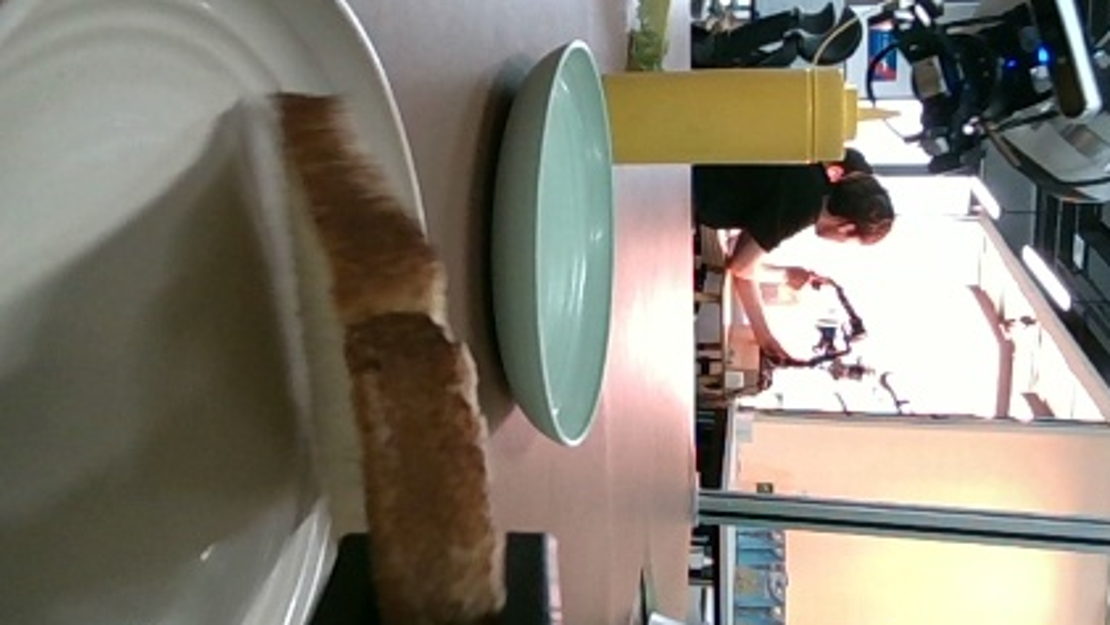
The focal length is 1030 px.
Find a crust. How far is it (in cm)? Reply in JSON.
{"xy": [420, 486], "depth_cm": 13.6}
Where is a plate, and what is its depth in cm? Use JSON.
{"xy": [61, 354], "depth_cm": 16.4}
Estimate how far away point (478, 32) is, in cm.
43.7
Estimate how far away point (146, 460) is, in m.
0.185
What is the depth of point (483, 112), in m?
0.441
